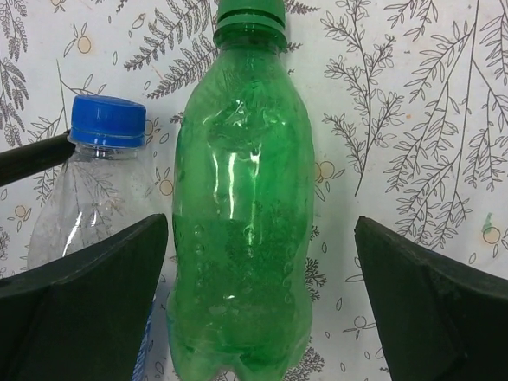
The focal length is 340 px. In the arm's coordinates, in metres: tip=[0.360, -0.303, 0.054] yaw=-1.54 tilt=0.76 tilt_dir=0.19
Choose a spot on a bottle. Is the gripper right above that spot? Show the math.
Bottle: at (240, 309)
Where the gripper would land: (261, 224)
Offset right in the picture ≈ -0.003 m
Offset up in the picture ≈ -0.024 m
Picture right, in the arm's axes = (cos(yaw), sin(yaw)) = (cos(-1.54), sin(-1.54)) = (0.031, -1.000)
Picture up, in the arm's axes = (-sin(yaw), cos(yaw)) = (1.000, 0.031)
Move = offset right × picture right + offset up × picture up = -0.003 × (0.031, -1.000) + (-0.024) × (1.000, 0.031) = (-0.024, 0.002) m
New position = tip + move = (0.360, -0.303) + (-0.024, 0.002) = (0.336, -0.301) m
Length of the move = √((-0.024)² + 0.002²) = 0.024 m
Lined up (within 0.02 m)? 0.024 ≥ 0.02, so no
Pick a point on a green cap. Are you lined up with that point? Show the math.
Green cap: at (246, 3)
Where the gripper would land: (261, 224)
Offset right in the picture ≈ -0.007 m
Offset up in the picture ≈ 0.091 m
Picture right, in the arm's axes = (cos(yaw), sin(yaw)) = (cos(-1.54), sin(-1.54)) = (0.031, -1.000)
Picture up, in the arm's axes = (-sin(yaw), cos(yaw)) = (1.000, 0.031)
Move = offset right × picture right + offset up × picture up = -0.007 × (0.031, -1.000) + 0.091 × (1.000, 0.031) = (0.091, 0.010) m
New position = tip + move = (0.360, -0.303) + (0.091, 0.010) = (0.451, -0.293) m
Length of the move = √(0.091² + 0.010²) = 0.092 m
Lined up (within 0.02 m)? 0.092 ≥ 0.02, so no
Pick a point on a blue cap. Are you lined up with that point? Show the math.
Blue cap: at (107, 121)
Where the gripper would land: (261, 224)
Offset right in the picture ≈ -0.062 m
Offset up in the picture ≈ 0.044 m
Picture right, in the arm's axes = (cos(yaw), sin(yaw)) = (cos(-1.54), sin(-1.54)) = (0.031, -1.000)
Picture up, in the arm's axes = (-sin(yaw), cos(yaw)) = (1.000, 0.031)
Move = offset right × picture right + offset up × picture up = -0.062 × (0.031, -1.000) + 0.044 × (1.000, 0.031) = (0.042, 0.063) m
New position = tip + move = (0.360, -0.303) + (0.042, 0.063) = (0.402, -0.240) m
Length of the move = √(0.042² + 0.063²) = 0.076 m
Lined up (within 0.02 m)? 0.076 ≥ 0.02, so no
